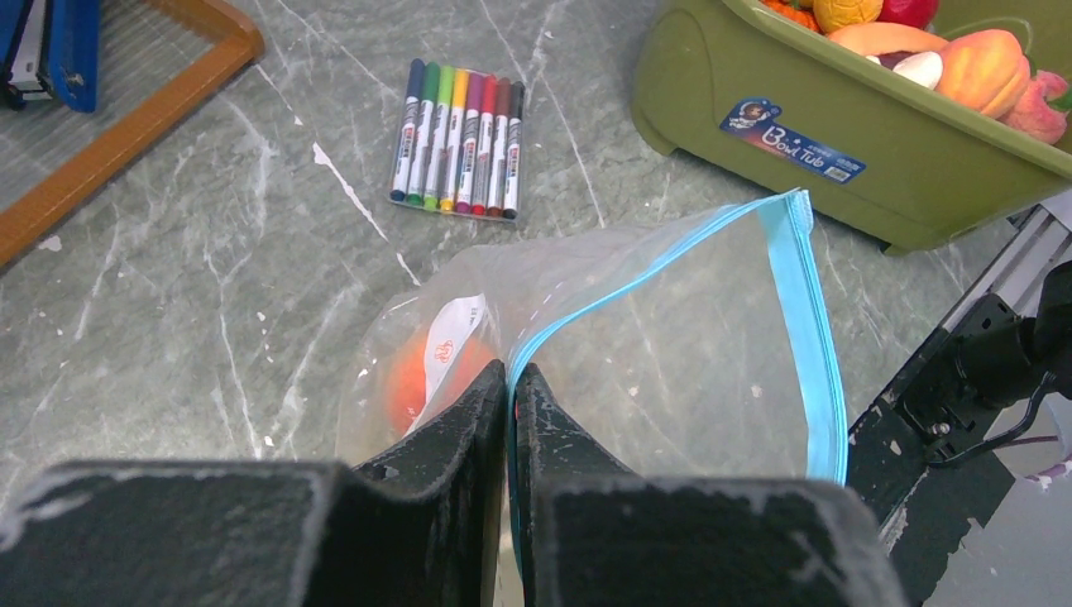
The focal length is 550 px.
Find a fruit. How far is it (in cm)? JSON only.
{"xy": [984, 82], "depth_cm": 41.7}
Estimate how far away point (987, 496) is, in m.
0.445
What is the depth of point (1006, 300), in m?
0.552
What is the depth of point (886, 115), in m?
0.387
